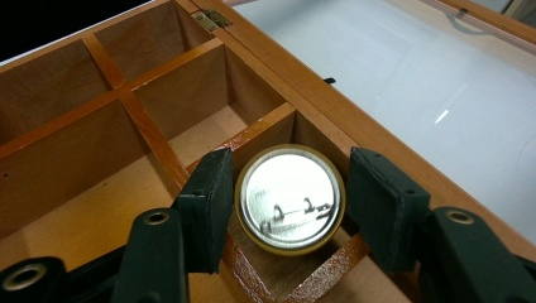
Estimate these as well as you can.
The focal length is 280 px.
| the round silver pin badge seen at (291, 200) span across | 37 mm |
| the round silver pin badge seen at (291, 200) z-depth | 90 mm |
